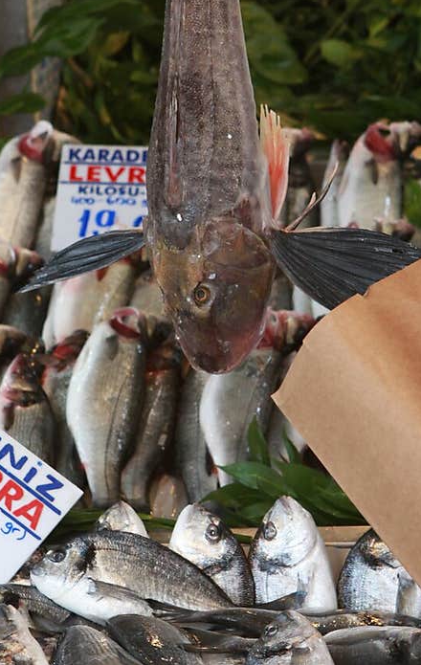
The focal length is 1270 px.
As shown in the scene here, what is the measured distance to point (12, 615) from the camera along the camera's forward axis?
7.05 ft

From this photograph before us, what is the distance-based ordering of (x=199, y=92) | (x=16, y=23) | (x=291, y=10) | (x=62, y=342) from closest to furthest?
(x=199, y=92)
(x=62, y=342)
(x=16, y=23)
(x=291, y=10)

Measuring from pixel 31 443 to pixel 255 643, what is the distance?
105 cm

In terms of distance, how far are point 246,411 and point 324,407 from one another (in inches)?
59.7

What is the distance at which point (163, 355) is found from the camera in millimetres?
3196

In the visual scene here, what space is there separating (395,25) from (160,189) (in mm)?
4001

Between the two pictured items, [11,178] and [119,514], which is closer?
[119,514]

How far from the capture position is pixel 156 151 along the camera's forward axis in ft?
6.36

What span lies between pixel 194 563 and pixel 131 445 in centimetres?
65

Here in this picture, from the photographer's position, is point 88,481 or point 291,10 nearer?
point 88,481

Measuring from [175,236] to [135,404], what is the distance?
120 cm

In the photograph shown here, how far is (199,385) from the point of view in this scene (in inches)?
125

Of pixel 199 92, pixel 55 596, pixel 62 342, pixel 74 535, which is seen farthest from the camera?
pixel 62 342

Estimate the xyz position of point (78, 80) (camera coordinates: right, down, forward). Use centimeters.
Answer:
(-54, -104, 526)

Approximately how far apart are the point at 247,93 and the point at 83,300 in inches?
62.0

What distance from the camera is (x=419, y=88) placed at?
205 inches

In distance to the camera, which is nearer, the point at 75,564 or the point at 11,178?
the point at 75,564

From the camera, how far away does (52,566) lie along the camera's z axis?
7.58 feet

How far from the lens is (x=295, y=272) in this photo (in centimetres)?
183

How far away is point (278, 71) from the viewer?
5.34 meters

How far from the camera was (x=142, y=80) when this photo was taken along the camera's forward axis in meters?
5.17

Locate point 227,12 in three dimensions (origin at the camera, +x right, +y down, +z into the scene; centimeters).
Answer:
(2, -47, 187)

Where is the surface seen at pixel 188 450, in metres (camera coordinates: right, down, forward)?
(-0.05, 0.29, 3.12)
